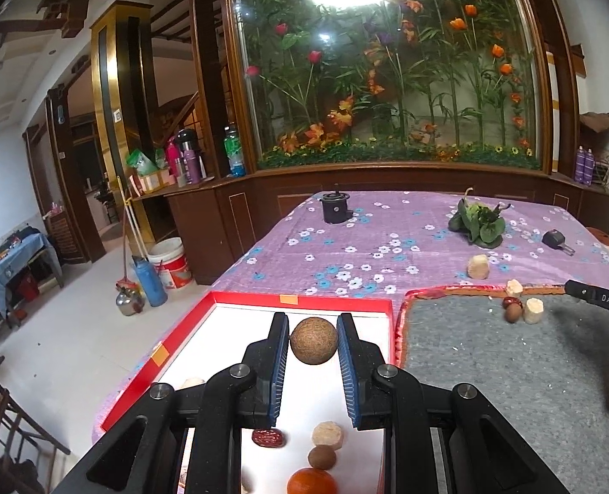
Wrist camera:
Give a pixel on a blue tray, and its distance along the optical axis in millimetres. I can't see the blue tray here.
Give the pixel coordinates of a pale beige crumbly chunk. column 328, row 434
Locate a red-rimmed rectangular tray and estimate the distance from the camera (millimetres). column 297, row 298, 340 mm
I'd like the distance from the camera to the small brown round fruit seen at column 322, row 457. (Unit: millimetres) about 149 mm
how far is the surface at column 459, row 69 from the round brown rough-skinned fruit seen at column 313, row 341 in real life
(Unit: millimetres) about 1580 mm
